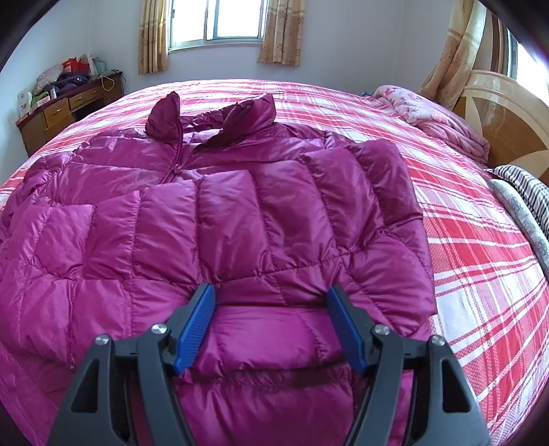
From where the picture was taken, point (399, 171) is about 14.9 centimetres away.
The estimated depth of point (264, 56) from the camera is 133.2 centimetres.
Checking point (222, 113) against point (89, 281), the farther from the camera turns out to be point (222, 113).
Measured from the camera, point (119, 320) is 8.0 centimetres away.
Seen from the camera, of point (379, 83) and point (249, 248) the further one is point (379, 83).
